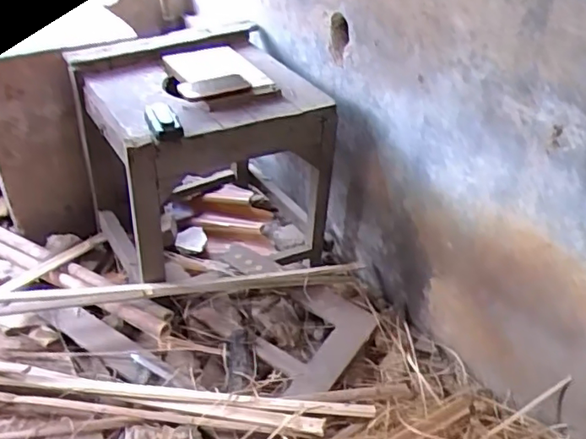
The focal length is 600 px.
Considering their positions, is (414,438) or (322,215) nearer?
(414,438)

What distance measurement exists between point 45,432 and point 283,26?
1.000 m

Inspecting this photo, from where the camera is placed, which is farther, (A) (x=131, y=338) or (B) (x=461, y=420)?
(A) (x=131, y=338)

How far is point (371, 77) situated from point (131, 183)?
0.503 m

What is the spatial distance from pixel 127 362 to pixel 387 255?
59.7 cm

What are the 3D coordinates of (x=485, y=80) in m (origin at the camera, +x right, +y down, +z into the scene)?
(0.304, -0.220, 0.953)

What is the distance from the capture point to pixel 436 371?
1191 millimetres

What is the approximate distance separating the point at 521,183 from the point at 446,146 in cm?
16.5

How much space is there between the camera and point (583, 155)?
2.752 feet

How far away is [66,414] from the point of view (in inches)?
41.75

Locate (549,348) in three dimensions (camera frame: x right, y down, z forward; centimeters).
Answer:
(42.4, 21.3, 99.6)

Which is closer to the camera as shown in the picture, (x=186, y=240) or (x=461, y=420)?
(x=461, y=420)

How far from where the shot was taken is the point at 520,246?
3.219 ft

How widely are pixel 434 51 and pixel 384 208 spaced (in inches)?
15.13

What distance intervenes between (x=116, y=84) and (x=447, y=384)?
3.002 ft

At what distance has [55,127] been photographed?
142.6cm

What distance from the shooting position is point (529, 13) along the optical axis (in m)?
0.821

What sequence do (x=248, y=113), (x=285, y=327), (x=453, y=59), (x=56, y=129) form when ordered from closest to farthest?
(x=453, y=59), (x=248, y=113), (x=285, y=327), (x=56, y=129)

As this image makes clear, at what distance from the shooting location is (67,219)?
4.903 feet

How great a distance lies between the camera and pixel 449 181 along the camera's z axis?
42.72 inches

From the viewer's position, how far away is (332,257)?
1.447 meters

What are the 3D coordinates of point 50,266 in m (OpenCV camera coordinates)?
(-0.551, 0.106, 1.366)

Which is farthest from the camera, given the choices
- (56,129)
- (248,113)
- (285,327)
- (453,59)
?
(56,129)
